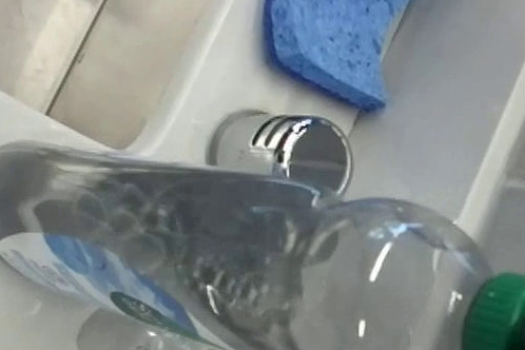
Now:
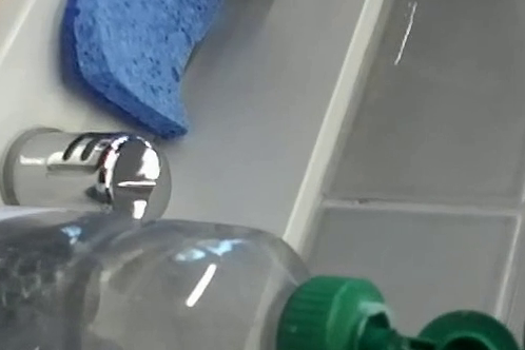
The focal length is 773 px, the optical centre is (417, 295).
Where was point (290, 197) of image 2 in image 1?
[469, 176]
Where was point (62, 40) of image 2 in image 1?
[263, 23]
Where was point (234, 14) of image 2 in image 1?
out of view
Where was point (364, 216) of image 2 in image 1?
out of view
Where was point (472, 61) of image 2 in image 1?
out of view
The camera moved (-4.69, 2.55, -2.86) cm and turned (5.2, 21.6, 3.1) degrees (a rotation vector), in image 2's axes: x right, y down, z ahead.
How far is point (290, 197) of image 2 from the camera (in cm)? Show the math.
Match in image 1: (469, 176)
Lens distortion: small
Without the rotation = (469, 176) rotated by (-5.2, -21.6, -3.1) degrees = (165, 249)
Parallax in x = 165 - 290 = -125 px
Pixels from centre = 165 - 417 = -252 px
Depth = (focal length × move right - pixels from centre × move ahead) / parallax = (773 × (-4.69) - (-252) × (-2.86)) / (-125) = (-3625.37 - 720.72) / (-125) = -4346.09 / (-125) = 34.8 cm
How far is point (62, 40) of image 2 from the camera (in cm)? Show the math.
Match in image 1: (263, 23)
Lens distortion: small
Without the rotation = (263, 23) rotated by (-5.2, -21.6, -3.1) degrees = (-88, 80)
Parallax in x = -88 - 62 = -150 px
Pixels from centre = -88 - 417 = -505 px
Depth = (focal length × move right - pixels from centre × move ahead) / parallax = (773 × (-4.69) - (-505) × (-2.86)) / (-150) = (-3625.37 - 1444.3) / (-150) = -5069.67 / (-150) = 33.8 cm
